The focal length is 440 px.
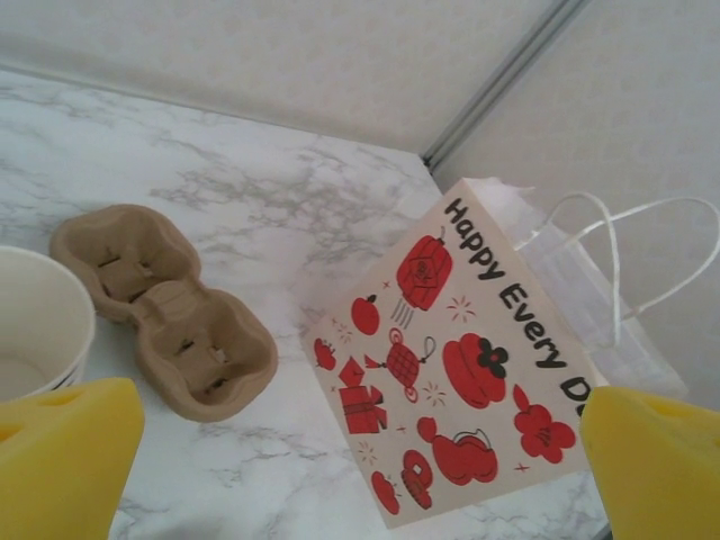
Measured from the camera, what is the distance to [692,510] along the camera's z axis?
6.5 cm

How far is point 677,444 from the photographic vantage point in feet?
0.22

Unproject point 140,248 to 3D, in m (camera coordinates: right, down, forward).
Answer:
(-0.210, -0.019, 0.421)

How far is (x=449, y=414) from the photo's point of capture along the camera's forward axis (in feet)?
1.15

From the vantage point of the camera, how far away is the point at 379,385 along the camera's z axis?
0.41 meters

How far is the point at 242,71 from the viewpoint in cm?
62.9

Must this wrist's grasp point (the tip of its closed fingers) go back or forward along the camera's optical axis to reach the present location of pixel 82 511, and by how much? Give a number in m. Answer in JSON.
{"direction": "back", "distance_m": 0.018}

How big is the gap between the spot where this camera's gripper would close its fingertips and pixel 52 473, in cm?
5.6

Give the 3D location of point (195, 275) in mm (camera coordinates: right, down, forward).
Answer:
(-149, 6, 401)

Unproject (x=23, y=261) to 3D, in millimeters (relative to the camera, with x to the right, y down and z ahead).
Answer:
(-180, -4, 233)

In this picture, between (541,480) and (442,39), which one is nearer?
(541,480)

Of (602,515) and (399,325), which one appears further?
(602,515)

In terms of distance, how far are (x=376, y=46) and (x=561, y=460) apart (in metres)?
0.62

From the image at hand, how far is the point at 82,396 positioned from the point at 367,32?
0.68 metres

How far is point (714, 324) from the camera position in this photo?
0.61m

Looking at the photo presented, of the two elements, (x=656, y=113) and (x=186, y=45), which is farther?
(x=656, y=113)

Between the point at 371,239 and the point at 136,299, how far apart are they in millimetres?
360

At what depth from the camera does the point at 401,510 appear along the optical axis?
1.332ft

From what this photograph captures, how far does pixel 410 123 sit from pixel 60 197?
623mm

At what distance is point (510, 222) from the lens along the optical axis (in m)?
0.31

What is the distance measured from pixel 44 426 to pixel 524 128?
879mm

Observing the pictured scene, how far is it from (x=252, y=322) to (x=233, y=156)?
29.8cm

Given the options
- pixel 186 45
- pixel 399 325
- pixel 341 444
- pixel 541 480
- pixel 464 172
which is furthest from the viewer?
pixel 464 172

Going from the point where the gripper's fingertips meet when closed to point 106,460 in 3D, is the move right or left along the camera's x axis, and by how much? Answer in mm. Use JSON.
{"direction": "left", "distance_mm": 49}

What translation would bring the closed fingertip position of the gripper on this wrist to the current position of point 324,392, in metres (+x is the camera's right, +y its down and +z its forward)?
(-0.037, 0.102, 0.373)

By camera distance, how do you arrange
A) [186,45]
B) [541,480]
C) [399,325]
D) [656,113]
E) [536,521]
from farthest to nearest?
1. [656,113]
2. [186,45]
3. [536,521]
4. [399,325]
5. [541,480]

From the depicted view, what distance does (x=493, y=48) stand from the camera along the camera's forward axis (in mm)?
777
